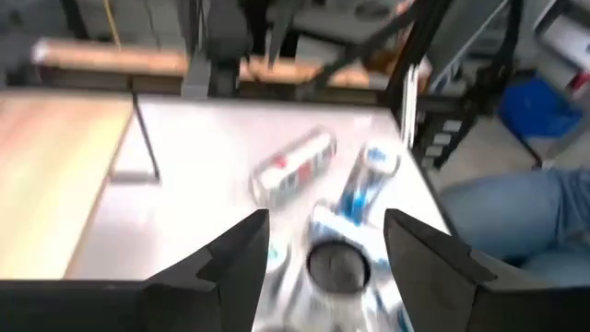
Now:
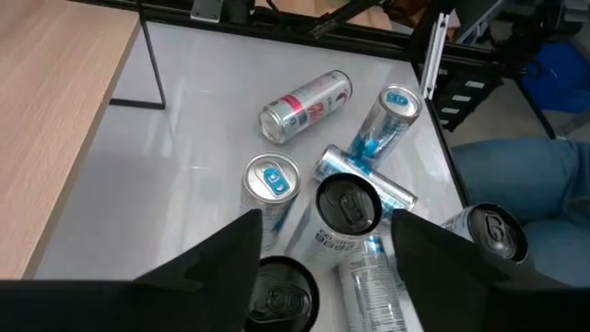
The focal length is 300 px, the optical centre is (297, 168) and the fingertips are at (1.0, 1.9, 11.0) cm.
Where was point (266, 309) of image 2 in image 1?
out of view
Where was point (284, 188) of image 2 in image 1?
[275, 256]
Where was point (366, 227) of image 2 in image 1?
[359, 285]
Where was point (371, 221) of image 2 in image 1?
[363, 280]
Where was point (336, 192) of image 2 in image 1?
[325, 258]
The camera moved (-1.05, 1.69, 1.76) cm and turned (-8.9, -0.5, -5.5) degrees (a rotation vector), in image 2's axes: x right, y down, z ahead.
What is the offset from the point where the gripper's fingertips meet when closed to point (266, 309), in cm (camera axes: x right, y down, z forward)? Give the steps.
Same point in image 1: out of view, so can't triangulate
Depth by eye ≈ 18.3 cm
Right of the camera = (x − centre x) × depth / focal length = (266 − 297) × 18.3 / 300 = -1.9 cm
Down from the camera = (y − centre y) × depth / focal length = (309 − 168) × 18.3 / 300 = 8.6 cm
Offset = (right, down, depth) − fingertips = (-1.9, 8.6, 18.3) − (1.0, 1.9, 11.0) = (-2.9, 6.7, 7.3) cm
Between the fingers? no
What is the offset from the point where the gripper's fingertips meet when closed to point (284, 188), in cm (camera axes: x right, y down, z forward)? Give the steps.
Same point in image 1: (275, 256)
Lens distortion: small
With the camera's turn undone = (275, 256) rotated by (8.9, 0.5, 5.5) degrees = (272, 205)
Shift in y = 205 − 188 = 17 px
Pixels from centre = 205 − 168 = 37 px
Depth = (focal length × move down − pixels from centre × move ahead) / shift = (300 × 1.69 − 37 × 1.76) / 17 = (507 − 65.12) / 17 = 441.88 / 17 = 26.0 cm
Right of the camera = (x − centre x) × depth / focal length = (284 − 297) × 26.0 / 300 = -1.1 cm
Down from the camera = (y − centre y) × depth / focal length = (188 − 168) × 26.0 / 300 = 1.7 cm
Offset = (right, down, depth) − fingertips = (-1.1, 1.7, 26.0) − (1.0, 1.9, 11.0) = (-2.1, -0.2, 15.0) cm
Between the fingers? no
